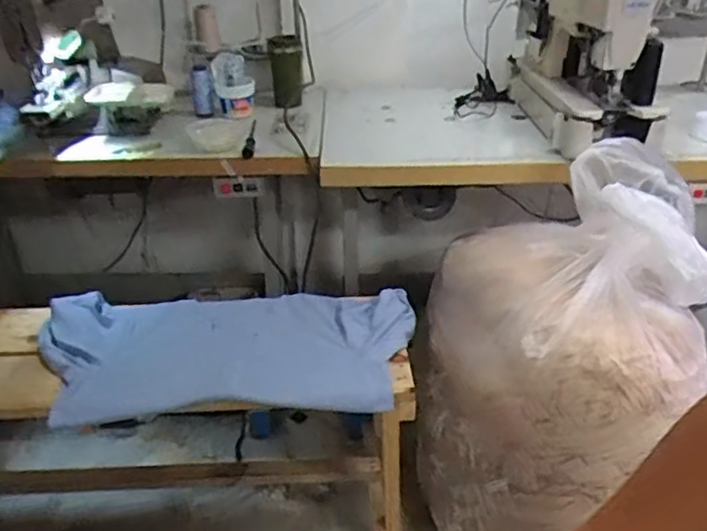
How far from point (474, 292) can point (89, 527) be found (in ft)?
3.070

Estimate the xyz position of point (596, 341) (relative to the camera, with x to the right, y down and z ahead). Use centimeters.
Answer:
(36.3, 11.4, 92.8)

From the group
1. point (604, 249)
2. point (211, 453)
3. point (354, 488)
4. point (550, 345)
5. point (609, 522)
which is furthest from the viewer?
point (211, 453)

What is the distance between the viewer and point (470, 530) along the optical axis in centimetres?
119.2

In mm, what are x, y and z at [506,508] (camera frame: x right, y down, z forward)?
(263, 419, 1071)

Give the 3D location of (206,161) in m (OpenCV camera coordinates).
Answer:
(-0.307, -0.217, 1.298)

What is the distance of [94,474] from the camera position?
1.377 meters

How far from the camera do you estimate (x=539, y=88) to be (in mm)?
1451

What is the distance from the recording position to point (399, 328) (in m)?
1.217

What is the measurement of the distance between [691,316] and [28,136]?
1376 millimetres

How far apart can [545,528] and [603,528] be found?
0.679 metres

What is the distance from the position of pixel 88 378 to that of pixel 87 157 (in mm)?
474

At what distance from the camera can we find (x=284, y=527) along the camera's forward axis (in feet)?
4.607

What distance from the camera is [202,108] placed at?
5.051 feet

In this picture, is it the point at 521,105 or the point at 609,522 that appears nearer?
the point at 609,522

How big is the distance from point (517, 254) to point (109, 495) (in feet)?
3.436

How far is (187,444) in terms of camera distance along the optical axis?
1.598m

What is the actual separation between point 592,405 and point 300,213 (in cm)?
109.6

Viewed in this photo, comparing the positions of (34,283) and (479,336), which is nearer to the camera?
(479,336)

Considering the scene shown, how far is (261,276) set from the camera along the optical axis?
1.964 m

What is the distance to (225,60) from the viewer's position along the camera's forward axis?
1450mm

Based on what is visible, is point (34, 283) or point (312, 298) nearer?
point (312, 298)

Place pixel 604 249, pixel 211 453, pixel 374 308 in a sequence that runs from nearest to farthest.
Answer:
pixel 604 249, pixel 374 308, pixel 211 453
